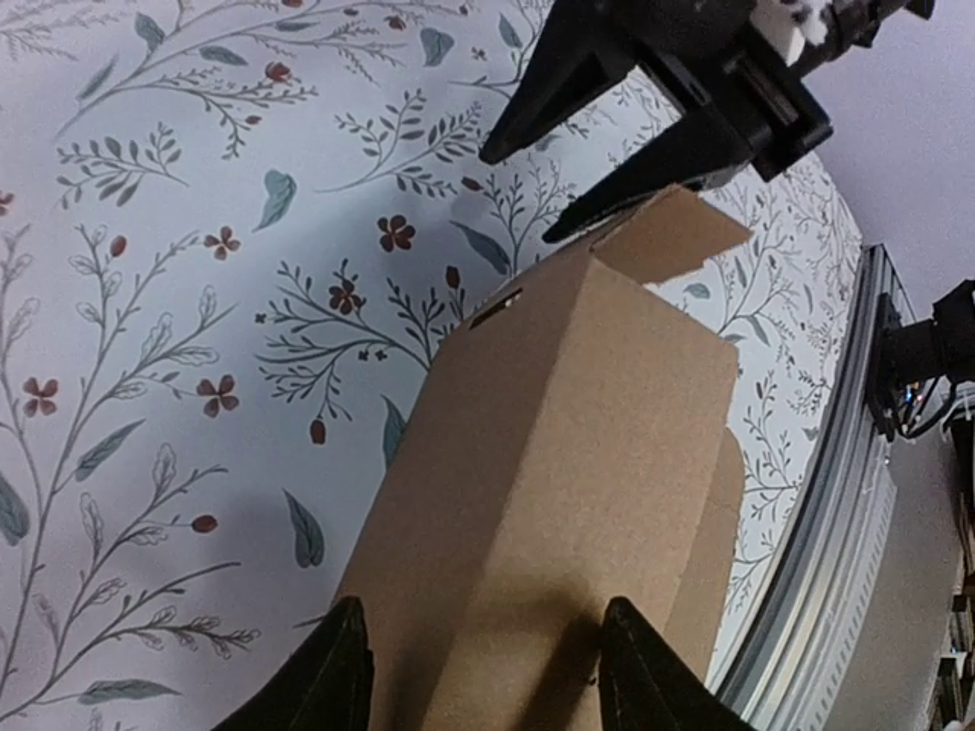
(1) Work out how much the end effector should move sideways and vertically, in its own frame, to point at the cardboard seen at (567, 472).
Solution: It's 1.6 centimetres right and 2.5 centimetres up in the gripper's frame.
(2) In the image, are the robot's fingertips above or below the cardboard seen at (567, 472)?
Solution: The robot's fingertips appear below the cardboard seen at (567, 472) in the image.
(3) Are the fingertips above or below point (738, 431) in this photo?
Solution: In the photo, the fingertips are below point (738, 431).
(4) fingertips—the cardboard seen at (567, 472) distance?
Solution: I estimate 3.5 centimetres.
